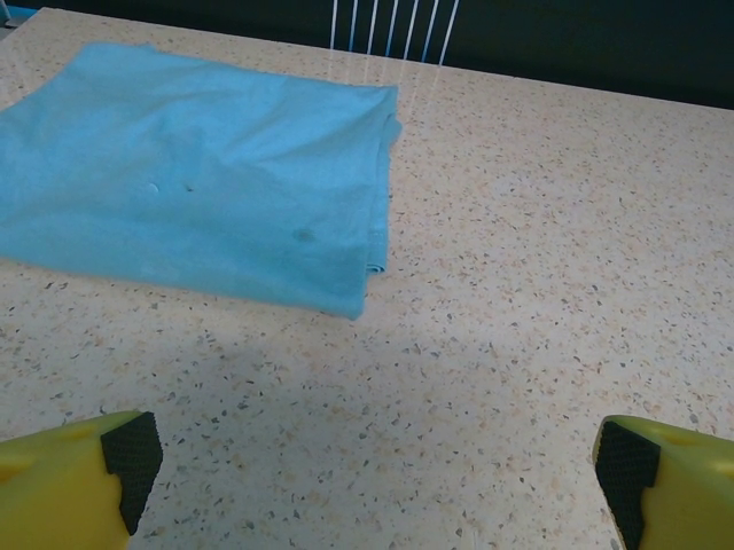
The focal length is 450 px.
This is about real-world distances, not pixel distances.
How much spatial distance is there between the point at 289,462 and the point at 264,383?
1.46 inches

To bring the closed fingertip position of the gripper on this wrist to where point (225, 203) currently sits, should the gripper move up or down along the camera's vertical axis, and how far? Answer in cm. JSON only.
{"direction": "up", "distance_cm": 7.4}

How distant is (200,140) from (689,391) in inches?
12.26

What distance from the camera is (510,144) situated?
1.176ft

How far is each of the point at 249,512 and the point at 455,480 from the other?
0.083m

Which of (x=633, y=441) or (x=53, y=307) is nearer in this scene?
(x=633, y=441)

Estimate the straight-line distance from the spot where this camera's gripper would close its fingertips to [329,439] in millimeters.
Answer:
103

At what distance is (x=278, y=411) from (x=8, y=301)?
0.456ft

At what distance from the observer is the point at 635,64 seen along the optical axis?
454mm

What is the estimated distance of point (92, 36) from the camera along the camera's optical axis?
37.6cm

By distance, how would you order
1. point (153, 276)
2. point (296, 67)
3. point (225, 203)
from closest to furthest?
point (153, 276) → point (225, 203) → point (296, 67)

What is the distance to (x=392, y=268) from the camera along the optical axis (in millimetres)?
255

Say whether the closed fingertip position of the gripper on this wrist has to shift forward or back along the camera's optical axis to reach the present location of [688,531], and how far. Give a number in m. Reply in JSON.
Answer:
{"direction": "back", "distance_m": 0.026}

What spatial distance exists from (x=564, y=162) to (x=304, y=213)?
0.741ft

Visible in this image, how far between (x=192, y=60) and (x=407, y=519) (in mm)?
333

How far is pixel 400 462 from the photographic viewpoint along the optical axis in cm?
18.6

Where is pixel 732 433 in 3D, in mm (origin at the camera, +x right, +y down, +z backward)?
(180, 78, -217)

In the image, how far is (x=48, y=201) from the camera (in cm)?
22.6

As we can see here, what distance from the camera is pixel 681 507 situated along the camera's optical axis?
0.068 meters

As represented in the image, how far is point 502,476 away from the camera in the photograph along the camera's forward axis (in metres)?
0.189

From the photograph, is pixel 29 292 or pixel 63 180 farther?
pixel 63 180

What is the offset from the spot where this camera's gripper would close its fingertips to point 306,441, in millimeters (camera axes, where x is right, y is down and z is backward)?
(-26, 36, -94)

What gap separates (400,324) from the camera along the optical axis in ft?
0.757

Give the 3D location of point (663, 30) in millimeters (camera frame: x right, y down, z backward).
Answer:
(289, -238, -431)

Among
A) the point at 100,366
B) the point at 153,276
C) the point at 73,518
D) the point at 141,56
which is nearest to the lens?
the point at 73,518

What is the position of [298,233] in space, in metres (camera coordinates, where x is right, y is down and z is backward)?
(-0.036, -0.022, -0.239)

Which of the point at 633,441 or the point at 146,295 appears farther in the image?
the point at 146,295
